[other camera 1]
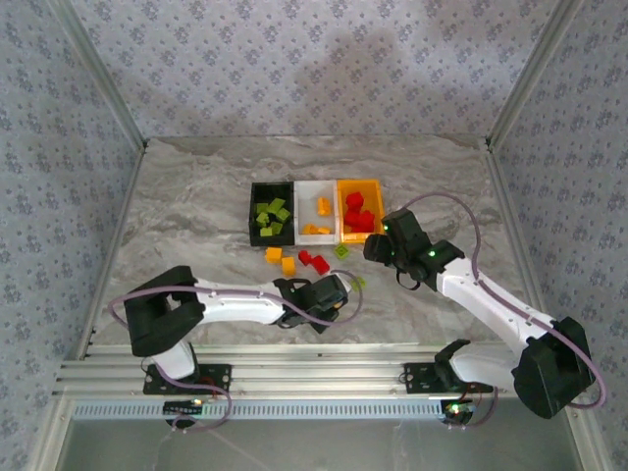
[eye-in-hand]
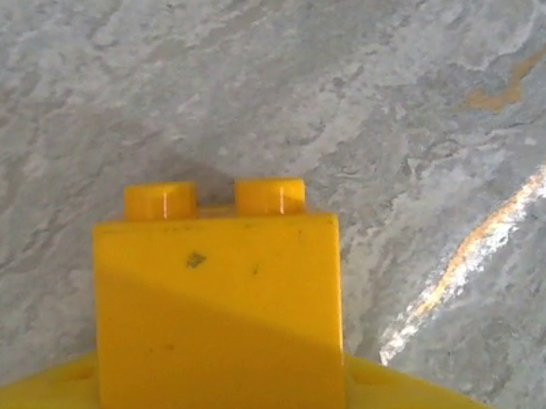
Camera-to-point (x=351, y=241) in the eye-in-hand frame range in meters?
0.104 m
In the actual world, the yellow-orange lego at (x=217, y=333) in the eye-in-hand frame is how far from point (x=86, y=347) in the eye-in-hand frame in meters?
0.046 m
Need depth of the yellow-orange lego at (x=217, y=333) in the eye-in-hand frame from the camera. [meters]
0.068 m
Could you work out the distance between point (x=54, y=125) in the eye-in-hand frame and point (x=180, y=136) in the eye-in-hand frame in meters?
0.025 m
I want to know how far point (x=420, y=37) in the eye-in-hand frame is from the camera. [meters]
0.104 m
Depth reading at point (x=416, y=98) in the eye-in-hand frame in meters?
0.104 m
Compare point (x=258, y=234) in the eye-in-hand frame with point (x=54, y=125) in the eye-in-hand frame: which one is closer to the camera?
Point (x=258, y=234) in the eye-in-hand frame
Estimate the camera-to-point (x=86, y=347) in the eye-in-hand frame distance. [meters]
0.101 m
